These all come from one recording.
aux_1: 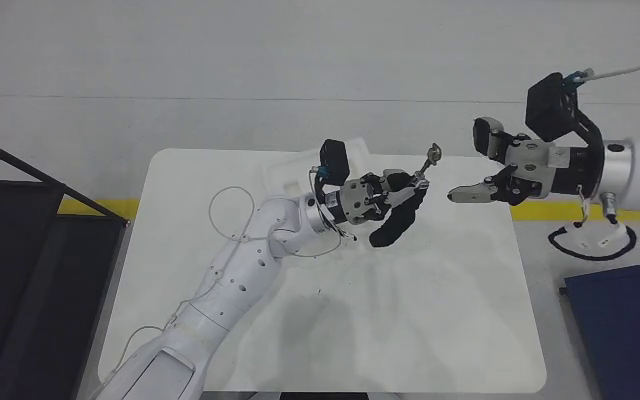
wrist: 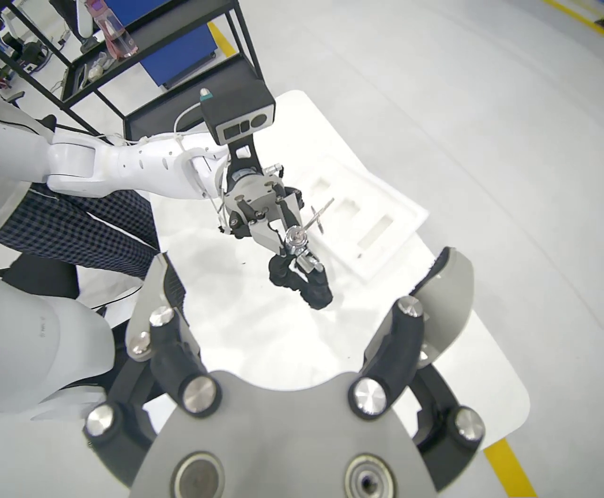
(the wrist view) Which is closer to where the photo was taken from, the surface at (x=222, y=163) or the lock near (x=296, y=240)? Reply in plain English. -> Should be the lock near (x=296, y=240).
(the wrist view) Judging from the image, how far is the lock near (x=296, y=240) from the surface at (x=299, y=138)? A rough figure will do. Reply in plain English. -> About 55cm apart.
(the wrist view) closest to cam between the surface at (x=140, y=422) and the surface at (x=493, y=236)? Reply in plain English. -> The surface at (x=140, y=422), by the look of it.
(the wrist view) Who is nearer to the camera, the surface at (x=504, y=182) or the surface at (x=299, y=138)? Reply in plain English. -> The surface at (x=299, y=138) is nearer the lens.
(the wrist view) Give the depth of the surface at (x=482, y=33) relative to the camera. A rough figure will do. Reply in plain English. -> 133cm.
